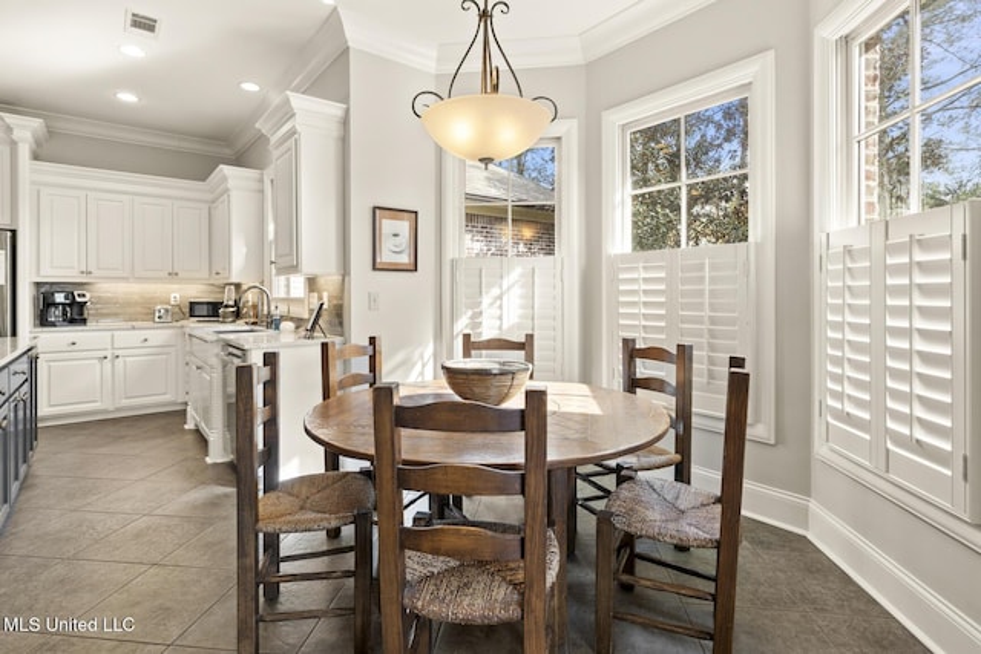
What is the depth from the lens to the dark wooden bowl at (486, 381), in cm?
184.6
